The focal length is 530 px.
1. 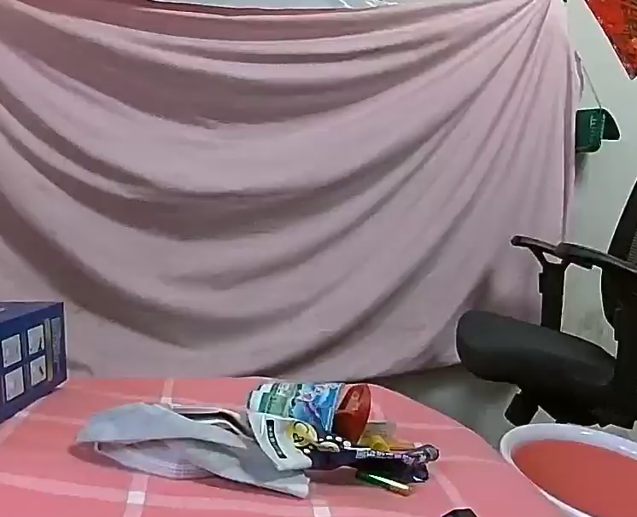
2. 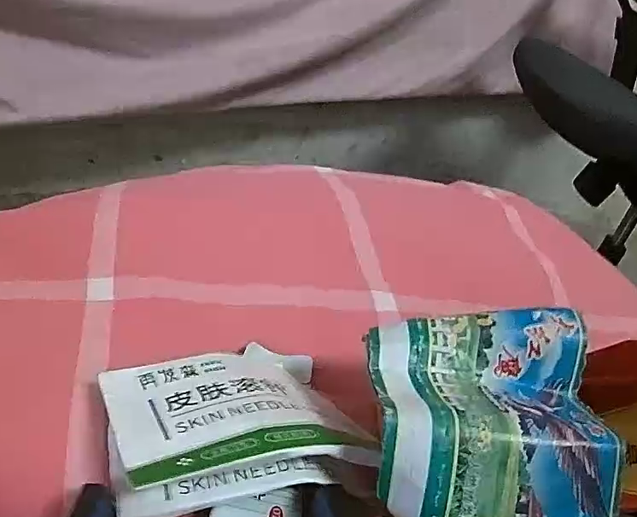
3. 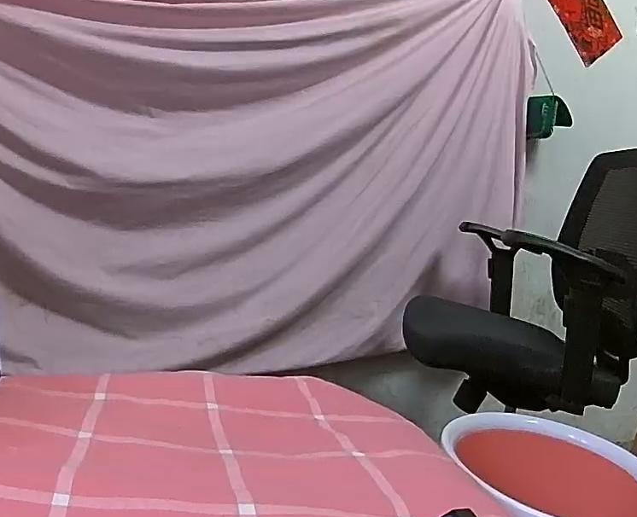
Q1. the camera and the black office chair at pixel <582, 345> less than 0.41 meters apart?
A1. no

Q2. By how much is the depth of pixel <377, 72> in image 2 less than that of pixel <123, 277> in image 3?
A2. 0.16 meters

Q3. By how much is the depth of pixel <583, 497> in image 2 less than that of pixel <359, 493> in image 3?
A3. 0.22 meters

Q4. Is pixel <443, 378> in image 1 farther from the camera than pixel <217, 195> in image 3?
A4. yes

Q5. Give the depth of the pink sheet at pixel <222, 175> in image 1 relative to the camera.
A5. 1.18 meters

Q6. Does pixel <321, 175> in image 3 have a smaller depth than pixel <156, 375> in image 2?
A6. no

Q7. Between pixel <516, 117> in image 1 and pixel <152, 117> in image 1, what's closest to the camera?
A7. pixel <152, 117> in image 1

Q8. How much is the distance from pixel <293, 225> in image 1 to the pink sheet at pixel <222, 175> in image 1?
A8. 0.20 meters

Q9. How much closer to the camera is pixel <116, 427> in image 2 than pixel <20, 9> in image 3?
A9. 0.87 meters

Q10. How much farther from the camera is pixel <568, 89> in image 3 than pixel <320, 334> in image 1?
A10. 0.32 meters

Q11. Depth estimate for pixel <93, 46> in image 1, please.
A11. 1.08 meters

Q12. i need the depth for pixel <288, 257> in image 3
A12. 1.27 meters

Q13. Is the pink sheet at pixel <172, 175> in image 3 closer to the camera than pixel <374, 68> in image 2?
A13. no

